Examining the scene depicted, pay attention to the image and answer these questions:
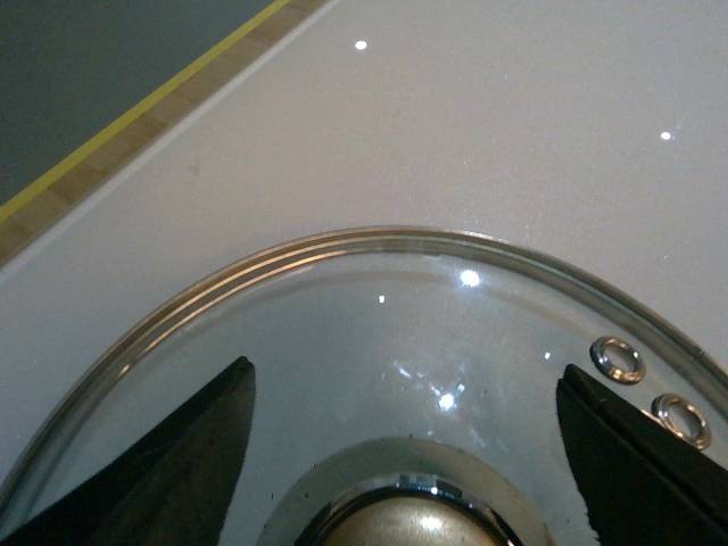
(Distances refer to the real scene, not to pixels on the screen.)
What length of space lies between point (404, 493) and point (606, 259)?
0.148 metres

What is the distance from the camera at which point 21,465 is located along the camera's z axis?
0.478 feet

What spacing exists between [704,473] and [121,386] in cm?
17.0

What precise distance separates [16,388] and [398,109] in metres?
0.212

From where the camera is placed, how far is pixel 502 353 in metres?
0.162

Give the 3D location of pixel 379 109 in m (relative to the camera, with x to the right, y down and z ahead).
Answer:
(0.009, -0.091, 0.243)

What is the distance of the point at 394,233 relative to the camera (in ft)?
0.635

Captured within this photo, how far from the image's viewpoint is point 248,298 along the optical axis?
0.180 m

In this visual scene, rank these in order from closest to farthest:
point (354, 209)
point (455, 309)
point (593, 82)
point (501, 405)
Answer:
point (501, 405), point (455, 309), point (354, 209), point (593, 82)

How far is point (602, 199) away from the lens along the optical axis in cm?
20.2

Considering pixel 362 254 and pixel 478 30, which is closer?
pixel 362 254

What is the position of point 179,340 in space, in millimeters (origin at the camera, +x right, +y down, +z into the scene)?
(-70, 23, 172)

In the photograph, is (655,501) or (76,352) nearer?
(655,501)

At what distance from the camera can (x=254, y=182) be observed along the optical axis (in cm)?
22.0

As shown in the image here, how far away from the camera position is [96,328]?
18.0 centimetres

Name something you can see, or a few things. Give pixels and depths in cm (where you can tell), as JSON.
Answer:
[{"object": "glass lid", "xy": [342, 342]}, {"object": "brass knob", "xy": [398, 527], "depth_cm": 7.1}]

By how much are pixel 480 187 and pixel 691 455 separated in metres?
0.155

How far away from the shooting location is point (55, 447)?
0.151 metres
